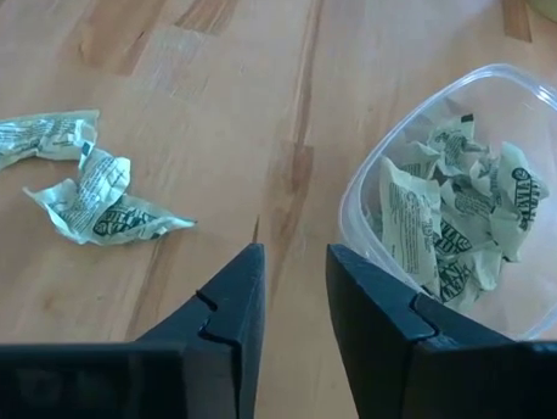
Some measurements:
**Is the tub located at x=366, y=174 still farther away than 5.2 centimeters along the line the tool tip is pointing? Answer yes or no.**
Yes.

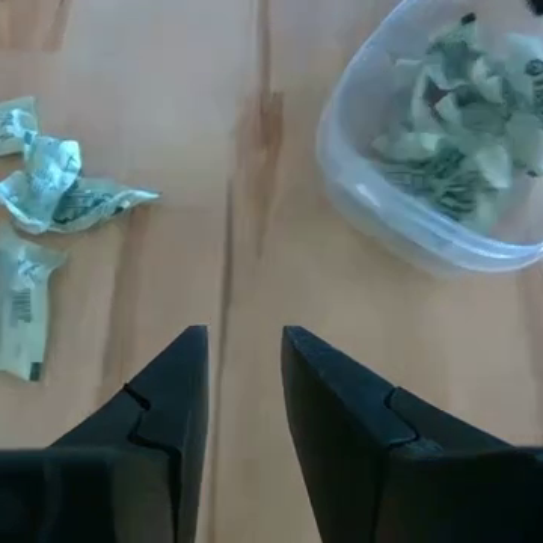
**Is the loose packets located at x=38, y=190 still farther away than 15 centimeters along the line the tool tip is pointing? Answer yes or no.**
No.

